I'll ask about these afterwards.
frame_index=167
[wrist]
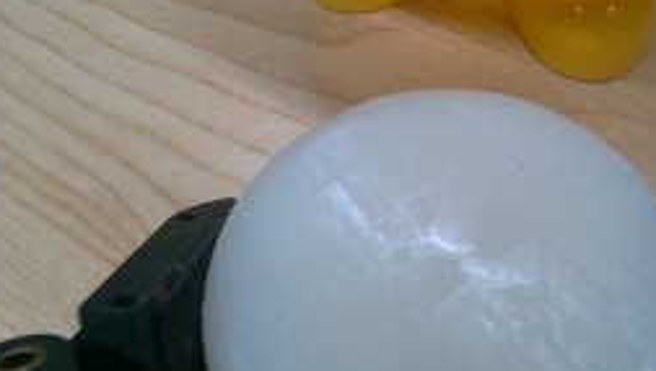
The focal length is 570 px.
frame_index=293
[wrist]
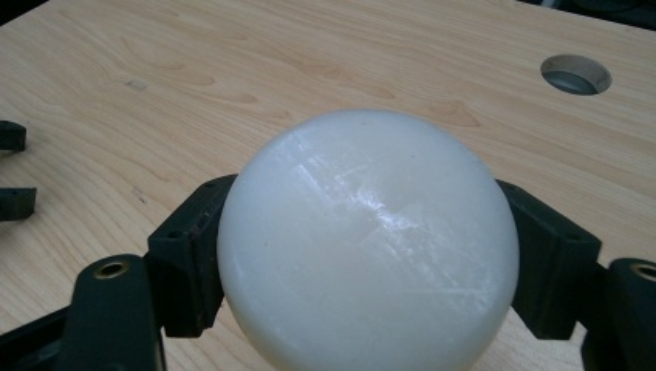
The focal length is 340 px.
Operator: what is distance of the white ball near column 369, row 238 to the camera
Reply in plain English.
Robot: The estimated depth of the white ball near column 369, row 238 from the camera is 64 mm.
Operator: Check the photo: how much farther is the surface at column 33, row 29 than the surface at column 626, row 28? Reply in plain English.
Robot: The extra depth of the surface at column 33, row 29 over the surface at column 626, row 28 is 78 mm.
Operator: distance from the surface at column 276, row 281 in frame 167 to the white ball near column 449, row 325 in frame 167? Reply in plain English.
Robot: The estimated distance from the white ball near column 449, row 325 in frame 167 to the surface at column 276, row 281 in frame 167 is 21 mm.
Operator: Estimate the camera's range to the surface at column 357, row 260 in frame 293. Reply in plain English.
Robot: From where the picture was taken, the surface at column 357, row 260 in frame 293 is about 63 mm away.
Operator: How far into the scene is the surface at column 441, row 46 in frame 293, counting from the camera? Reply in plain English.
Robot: The depth of the surface at column 441, row 46 in frame 293 is 296 mm.
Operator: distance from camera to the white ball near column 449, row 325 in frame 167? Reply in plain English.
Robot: Relative to the camera, the white ball near column 449, row 325 in frame 167 sits at a depth of 61 mm.
